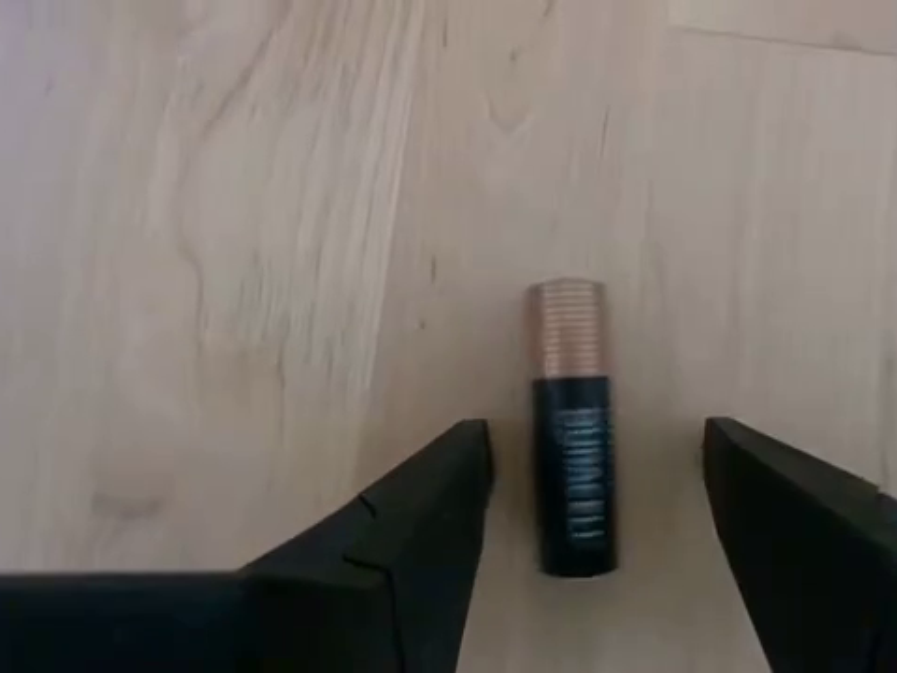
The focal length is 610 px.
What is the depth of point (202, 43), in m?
0.11
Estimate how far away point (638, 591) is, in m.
0.10
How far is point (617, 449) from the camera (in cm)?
10.3
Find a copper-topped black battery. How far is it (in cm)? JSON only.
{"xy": [572, 389], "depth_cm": 9.9}
